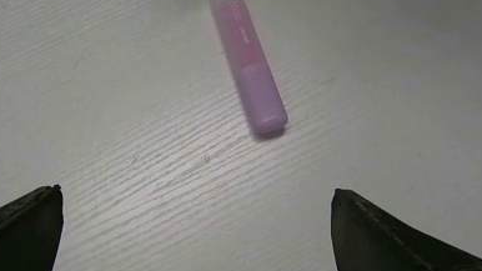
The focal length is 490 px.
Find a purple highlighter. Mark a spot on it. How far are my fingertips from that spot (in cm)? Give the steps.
Where the fingertips would meet: at (193, 200), depth ≈ 14.9 cm
Purple highlighter: at (261, 99), depth ≈ 32.4 cm
Forward = object depth − fingertip depth = 32.4 − 14.9 = 17.5 cm
Right of the fingertips ≈ 3.8 cm
Down from the fingertips ≈ -4.7 cm
Straight-line distance = √(forward² + right² + down²) = √(17.5² + 3.8² + (-4.7)²) = 18.5 cm
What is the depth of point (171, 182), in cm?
32.6
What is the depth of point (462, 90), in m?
0.342
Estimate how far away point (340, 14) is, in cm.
35.9
